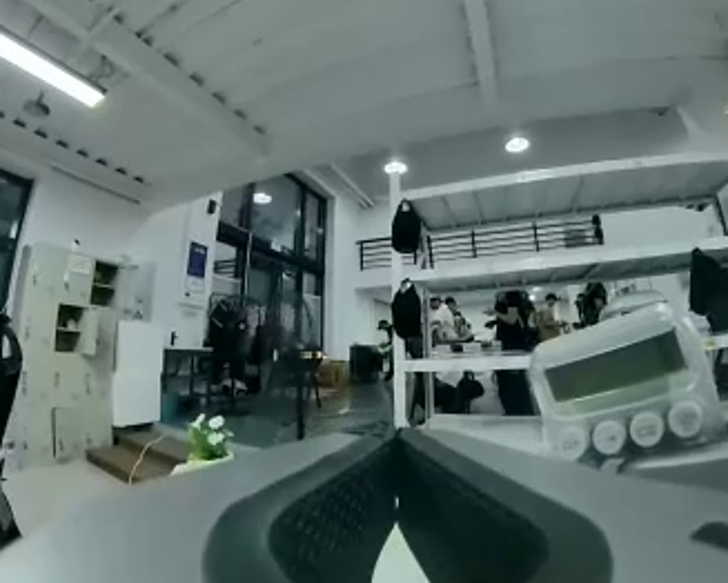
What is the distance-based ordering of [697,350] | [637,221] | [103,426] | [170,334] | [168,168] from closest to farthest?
[697,350], [103,426], [168,168], [170,334], [637,221]

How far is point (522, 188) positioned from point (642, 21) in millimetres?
1407

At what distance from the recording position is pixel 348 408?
4.216 metres

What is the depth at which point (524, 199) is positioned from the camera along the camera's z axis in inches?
64.43

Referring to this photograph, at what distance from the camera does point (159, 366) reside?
319.8cm

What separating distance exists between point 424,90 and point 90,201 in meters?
3.430

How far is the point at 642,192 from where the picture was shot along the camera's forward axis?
1440 mm

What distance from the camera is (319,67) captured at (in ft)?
6.412

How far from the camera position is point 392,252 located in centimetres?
159.9

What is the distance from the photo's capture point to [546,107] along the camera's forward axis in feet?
6.292

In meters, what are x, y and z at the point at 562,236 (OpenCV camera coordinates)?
(4.437, -1.197, 6.709)

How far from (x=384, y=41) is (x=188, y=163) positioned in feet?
7.708

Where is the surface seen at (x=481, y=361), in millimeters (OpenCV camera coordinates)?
(494, 302, 1353)

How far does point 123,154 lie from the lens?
2.831m

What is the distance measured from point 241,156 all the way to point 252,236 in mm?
2788

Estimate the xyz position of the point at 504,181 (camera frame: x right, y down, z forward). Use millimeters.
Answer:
(650, -513, 1428)

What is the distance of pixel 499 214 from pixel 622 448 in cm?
196.9

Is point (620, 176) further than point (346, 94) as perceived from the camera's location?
No

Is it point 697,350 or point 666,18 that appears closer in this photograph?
point 697,350

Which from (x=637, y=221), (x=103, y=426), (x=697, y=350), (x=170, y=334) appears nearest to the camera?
(x=697, y=350)

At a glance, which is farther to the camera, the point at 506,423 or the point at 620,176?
the point at 506,423

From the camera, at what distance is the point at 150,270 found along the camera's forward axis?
358.4 cm

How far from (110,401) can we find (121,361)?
0.390 meters
